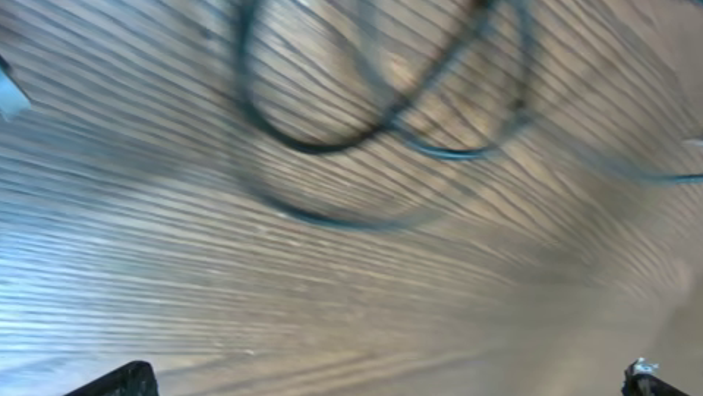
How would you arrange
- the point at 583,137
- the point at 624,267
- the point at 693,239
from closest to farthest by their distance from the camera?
the point at 583,137
the point at 624,267
the point at 693,239

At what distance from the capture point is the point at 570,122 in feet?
1.03

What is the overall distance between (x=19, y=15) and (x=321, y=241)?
0.14 m

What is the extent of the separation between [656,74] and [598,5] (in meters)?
0.12

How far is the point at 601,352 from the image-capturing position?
64.5 cm

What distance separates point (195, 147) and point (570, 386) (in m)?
0.65

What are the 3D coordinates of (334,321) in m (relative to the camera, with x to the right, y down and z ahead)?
(-0.009, 0.071, 0.272)

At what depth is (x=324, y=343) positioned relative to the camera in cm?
27.6

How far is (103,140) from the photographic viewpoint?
162mm

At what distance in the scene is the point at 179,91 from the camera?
168 millimetres

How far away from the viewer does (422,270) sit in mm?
296

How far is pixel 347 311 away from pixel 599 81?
0.23 metres

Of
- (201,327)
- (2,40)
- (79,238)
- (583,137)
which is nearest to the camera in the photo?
(2,40)

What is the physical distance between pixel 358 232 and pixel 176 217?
0.09 metres

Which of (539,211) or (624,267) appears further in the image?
(624,267)

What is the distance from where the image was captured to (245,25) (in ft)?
0.56

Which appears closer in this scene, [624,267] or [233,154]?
[233,154]

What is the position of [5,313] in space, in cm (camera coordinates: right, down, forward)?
(-11.7, 3.9, 17.0)

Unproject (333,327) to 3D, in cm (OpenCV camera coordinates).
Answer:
(-1.0, 7.5, 27.4)

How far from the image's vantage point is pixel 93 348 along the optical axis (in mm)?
194

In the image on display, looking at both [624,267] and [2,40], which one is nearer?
[2,40]

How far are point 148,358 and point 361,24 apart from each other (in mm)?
168

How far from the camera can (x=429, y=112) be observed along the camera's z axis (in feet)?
0.78
